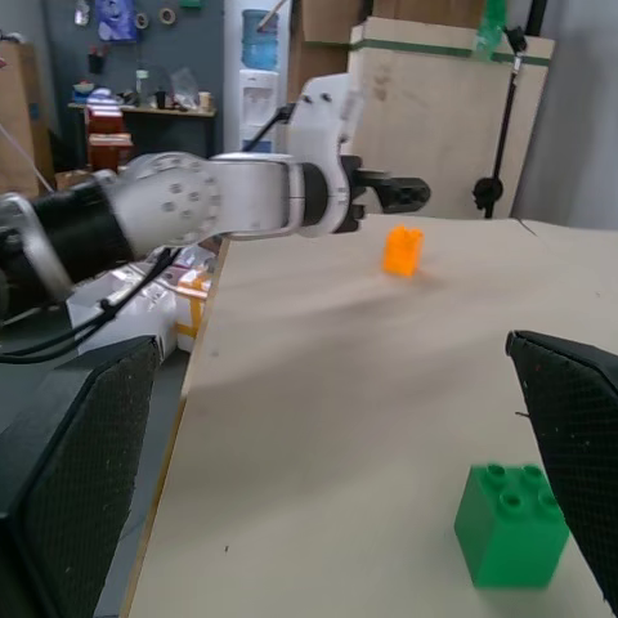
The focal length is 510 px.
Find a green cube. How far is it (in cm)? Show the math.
Location: (511, 523)
Endpoints: (512, 466), (512, 589)
Size in pixels = 589 - 466 = 123 px
Real size ≈ 4.8 cm
Depth = focal length × real size / size in pixels = 510 × 4.8 / 123 = 19.9 cm
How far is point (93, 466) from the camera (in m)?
0.071
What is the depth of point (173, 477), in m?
0.244
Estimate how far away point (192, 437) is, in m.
0.270
